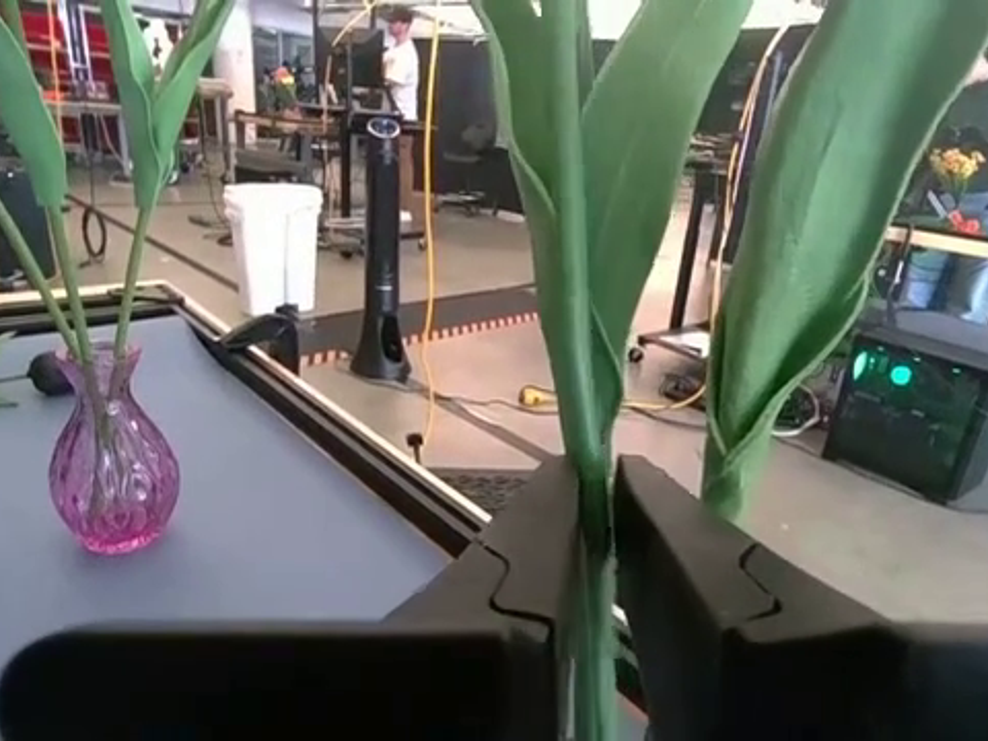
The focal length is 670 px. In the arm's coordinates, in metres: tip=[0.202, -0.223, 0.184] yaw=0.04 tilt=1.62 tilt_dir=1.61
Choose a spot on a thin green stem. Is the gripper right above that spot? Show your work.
Thin green stem: pixel (583, 402)
Where the gripper would land: (599, 486)
Error right in the picture ≈ -0.005 m
Error up in the picture ≈ -0.001 m
Picture right, in the arm's axes = (cos(yaw), sin(yaw)) = (cos(0.04), sin(0.04)) = (0.999, 0.040)
Picture up, in the arm's axes = (-sin(yaw), cos(yaw)) = (-0.040, 0.999)
Move = error right × picture right + error up × picture up = -0.005 × (0.999, 0.040) + (-0.001) × (-0.040, 0.999) = (-0.005, -0.001) m
New position = tip + move = (0.202, -0.223) + (-0.005, -0.001) = (0.197, -0.224) m
Distance to move = √((-0.005)² + (-0.001)²) = 0.005 m
Lined up (within 0.02 m)? 0.005 < 0.02, so yes
